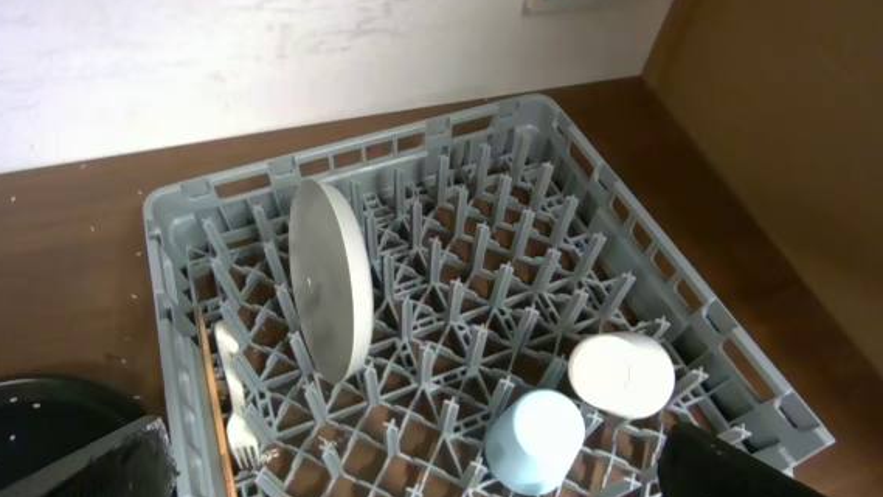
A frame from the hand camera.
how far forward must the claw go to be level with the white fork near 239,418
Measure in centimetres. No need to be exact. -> 30 cm
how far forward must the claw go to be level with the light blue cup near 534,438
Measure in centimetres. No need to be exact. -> 23 cm
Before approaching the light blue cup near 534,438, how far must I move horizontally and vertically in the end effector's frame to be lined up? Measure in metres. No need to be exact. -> 0.10 m right and 0.22 m down
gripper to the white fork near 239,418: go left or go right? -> left
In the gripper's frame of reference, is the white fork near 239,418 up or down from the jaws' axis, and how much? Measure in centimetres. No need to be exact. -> 26 cm down
